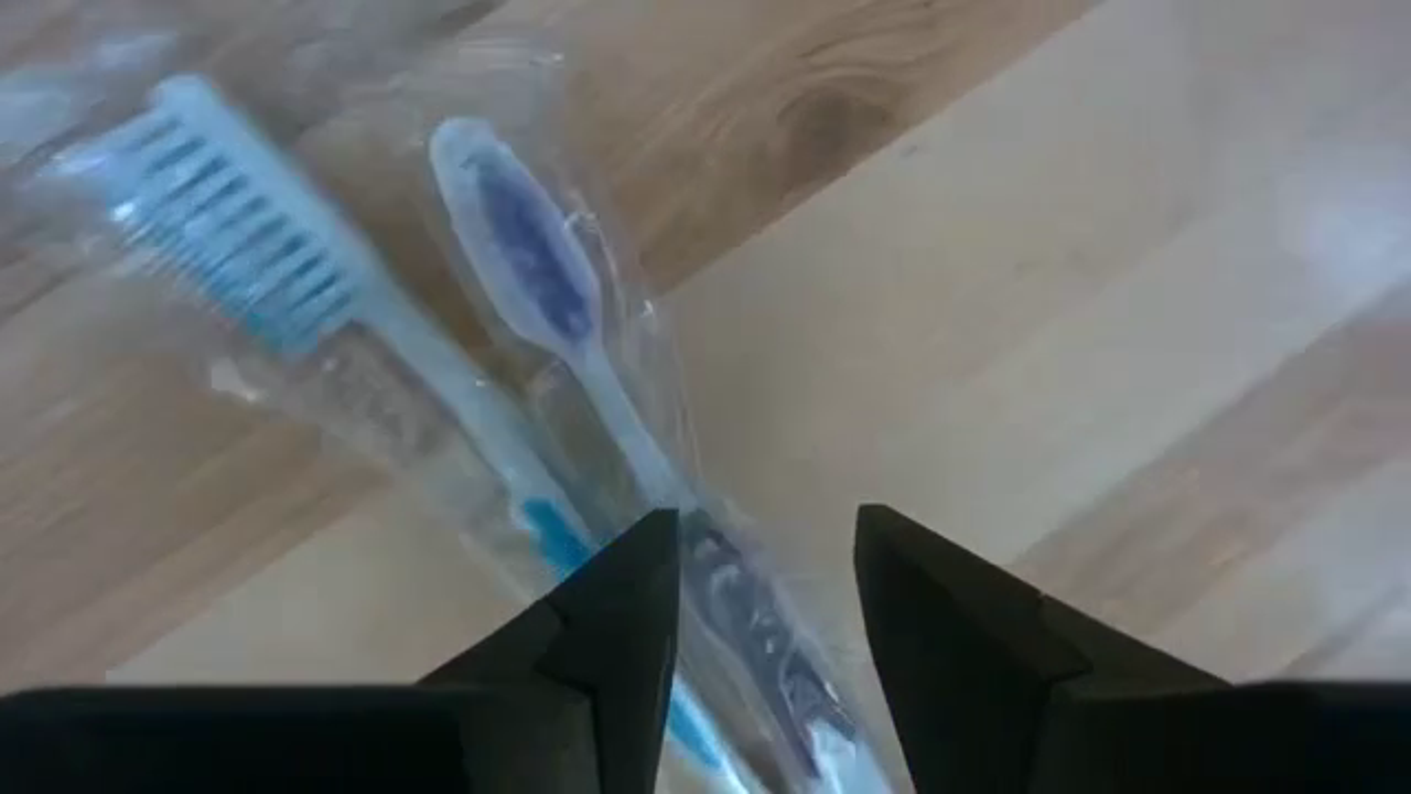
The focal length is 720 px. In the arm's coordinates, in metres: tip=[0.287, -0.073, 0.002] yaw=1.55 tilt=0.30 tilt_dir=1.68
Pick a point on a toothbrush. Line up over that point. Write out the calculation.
Toothbrush: at (212, 199)
Where the gripper would land: (743, 489)
Error right in the picture ≈ -0.069 m
Error up in the picture ≈ 0.050 m
Picture right, in the arm's axes = (cos(yaw), sin(yaw)) = (cos(1.55), sin(1.55)) = (0.021, 1.000)
Picture up, in the arm's axes = (-sin(yaw), cos(yaw)) = (-1.000, 0.021)
Move = error right · picture right + error up · picture up = -0.069 · (0.021, 1.000) + 0.050 · (-1.000, 0.021) = (-0.051, -0.068) m
Target = tip + move = (0.287, -0.073) + (-0.051, -0.068) = (0.236, -0.141) m
Length of the move = √((-0.051)² + (-0.068)²) = 0.085 m
Lined up before moving (within 0.02 m)? 0.085 ≥ 0.02, so no
